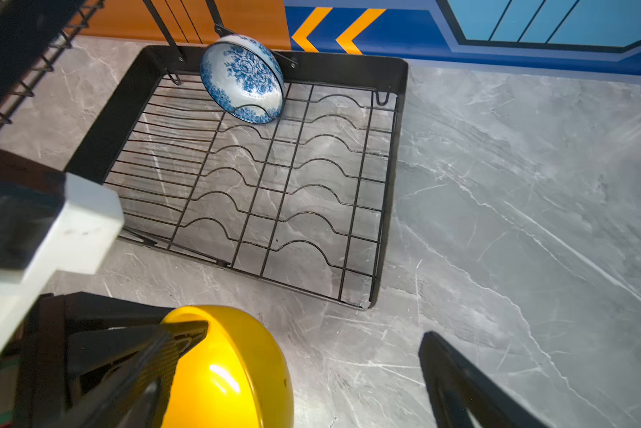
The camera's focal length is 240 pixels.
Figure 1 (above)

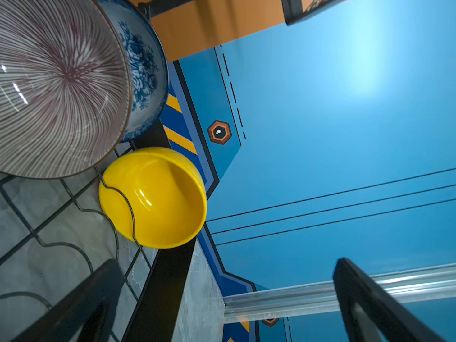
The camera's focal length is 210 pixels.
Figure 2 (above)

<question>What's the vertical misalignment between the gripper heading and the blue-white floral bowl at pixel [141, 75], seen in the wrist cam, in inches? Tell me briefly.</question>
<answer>2.1 inches up in the tool frame.</answer>
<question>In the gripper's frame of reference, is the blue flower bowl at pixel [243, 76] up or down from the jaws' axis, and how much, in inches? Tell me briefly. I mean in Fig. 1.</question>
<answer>A correction of 3.5 inches up.</answer>
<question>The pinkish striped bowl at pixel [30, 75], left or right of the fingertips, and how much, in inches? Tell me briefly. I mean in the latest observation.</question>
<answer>Probably 5.5 inches to the left.</answer>
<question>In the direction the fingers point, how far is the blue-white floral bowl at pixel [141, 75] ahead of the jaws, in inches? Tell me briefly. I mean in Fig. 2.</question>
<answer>About 6.5 inches, forward only.</answer>
